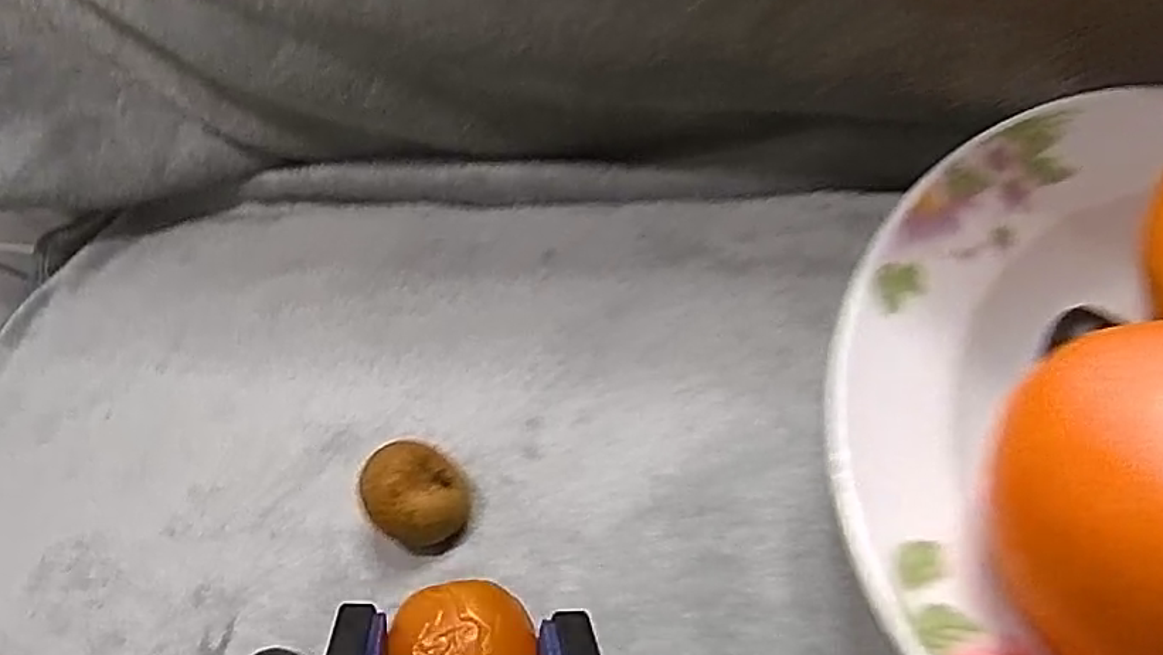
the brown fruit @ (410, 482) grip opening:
1.2 inches.
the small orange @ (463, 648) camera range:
4.7 inches.
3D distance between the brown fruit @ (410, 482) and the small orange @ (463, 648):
4.0 inches.
